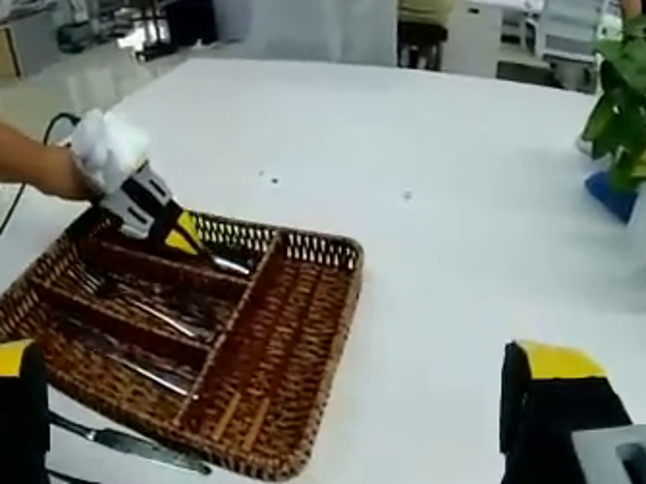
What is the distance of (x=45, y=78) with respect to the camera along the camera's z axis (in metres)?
3.556

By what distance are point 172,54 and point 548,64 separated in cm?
360.2

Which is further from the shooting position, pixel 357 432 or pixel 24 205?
pixel 24 205

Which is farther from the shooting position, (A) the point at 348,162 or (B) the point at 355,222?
(A) the point at 348,162

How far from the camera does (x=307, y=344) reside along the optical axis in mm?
389

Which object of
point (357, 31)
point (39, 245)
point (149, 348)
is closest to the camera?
point (149, 348)

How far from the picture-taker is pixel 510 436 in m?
0.083

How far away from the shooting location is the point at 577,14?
1811 millimetres

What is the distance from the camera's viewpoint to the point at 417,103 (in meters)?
0.831

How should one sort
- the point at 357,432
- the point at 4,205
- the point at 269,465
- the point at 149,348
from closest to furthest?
the point at 269,465 → the point at 357,432 → the point at 149,348 → the point at 4,205

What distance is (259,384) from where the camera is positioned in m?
0.353

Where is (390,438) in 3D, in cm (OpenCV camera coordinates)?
(6.1, 16.8, 31.7)

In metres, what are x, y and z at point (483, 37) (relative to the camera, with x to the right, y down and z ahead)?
(1.109, -1.291, 2.322)

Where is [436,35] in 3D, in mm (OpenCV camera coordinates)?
(673, -1119, 2022)

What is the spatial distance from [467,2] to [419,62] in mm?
601

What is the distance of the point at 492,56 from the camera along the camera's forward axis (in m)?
2.394

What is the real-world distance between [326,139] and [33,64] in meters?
4.844

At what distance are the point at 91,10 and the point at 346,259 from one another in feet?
18.172

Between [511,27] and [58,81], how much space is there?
13.935 feet

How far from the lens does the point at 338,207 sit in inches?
22.02

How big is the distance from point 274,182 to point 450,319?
33.1 cm

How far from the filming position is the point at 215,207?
56.0cm

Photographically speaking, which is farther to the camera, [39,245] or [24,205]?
[24,205]
